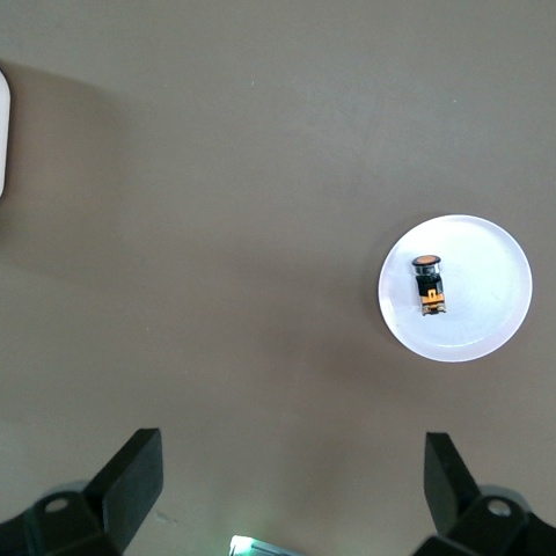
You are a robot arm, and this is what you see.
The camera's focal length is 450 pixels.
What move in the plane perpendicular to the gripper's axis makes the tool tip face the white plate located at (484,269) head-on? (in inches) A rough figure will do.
right 8, then up 1
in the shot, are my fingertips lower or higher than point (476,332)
lower
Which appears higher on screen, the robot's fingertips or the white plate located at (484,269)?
the white plate located at (484,269)
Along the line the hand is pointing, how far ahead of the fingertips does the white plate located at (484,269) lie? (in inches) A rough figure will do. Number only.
16
